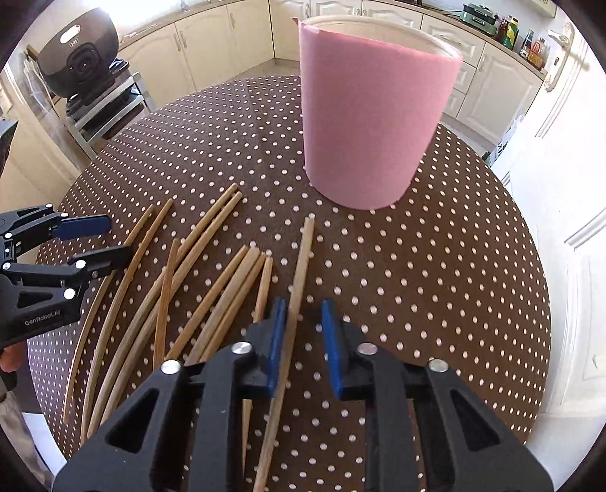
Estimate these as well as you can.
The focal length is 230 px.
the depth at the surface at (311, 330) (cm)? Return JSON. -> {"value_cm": 11.9}
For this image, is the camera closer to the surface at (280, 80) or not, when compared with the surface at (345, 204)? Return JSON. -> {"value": false}
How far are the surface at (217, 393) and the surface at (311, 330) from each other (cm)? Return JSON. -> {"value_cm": 7.0}
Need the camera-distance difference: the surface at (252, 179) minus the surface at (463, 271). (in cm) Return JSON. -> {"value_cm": 3.4}
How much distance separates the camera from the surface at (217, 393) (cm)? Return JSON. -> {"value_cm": 5.6}
